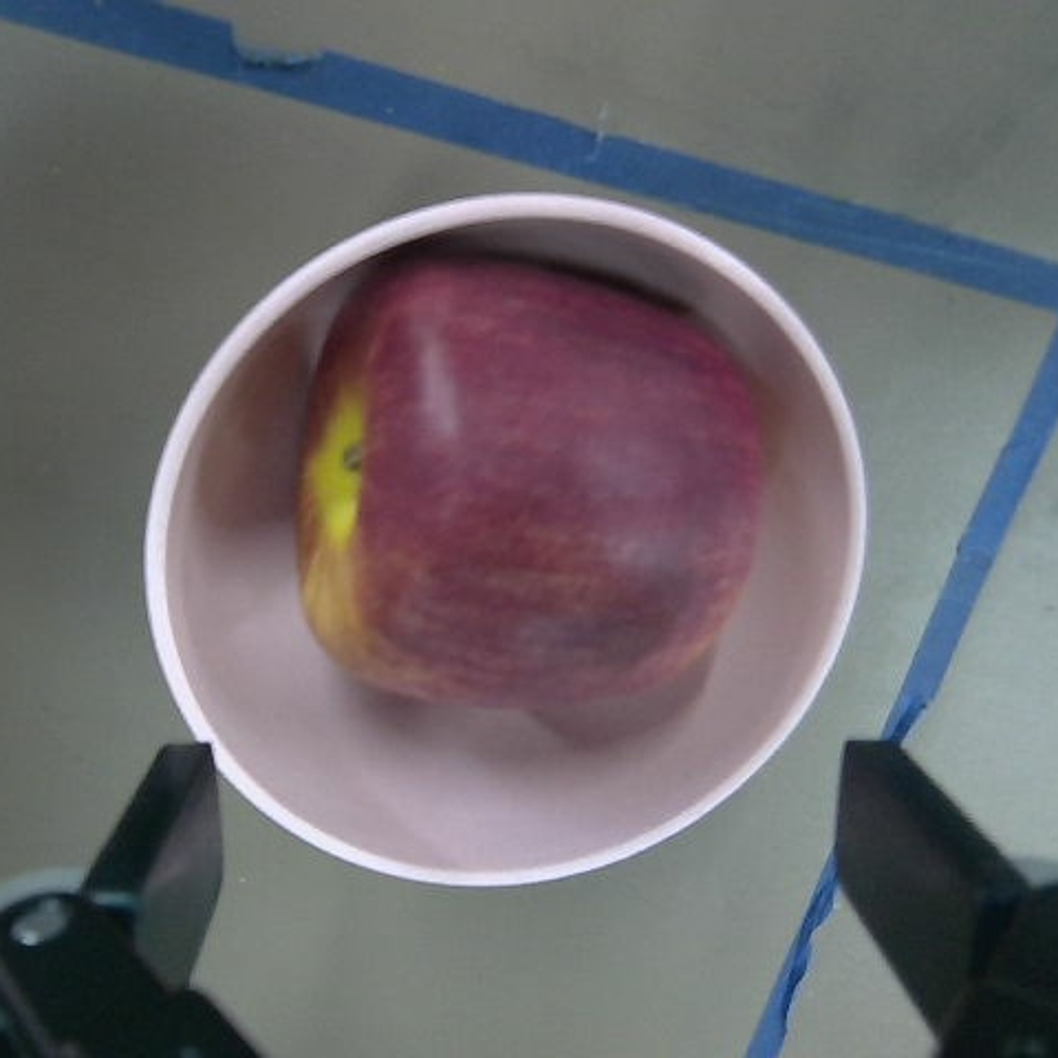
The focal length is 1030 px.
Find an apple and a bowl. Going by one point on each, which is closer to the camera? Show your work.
Apple: at (532, 463), depth ≈ 14.9 cm
Bowl: at (455, 794), depth ≈ 20.6 cm
Compare the depths: 14.9 < 20.6
Answer: apple
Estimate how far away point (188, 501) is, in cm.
16.9
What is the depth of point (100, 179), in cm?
19.2
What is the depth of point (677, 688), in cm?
20.5
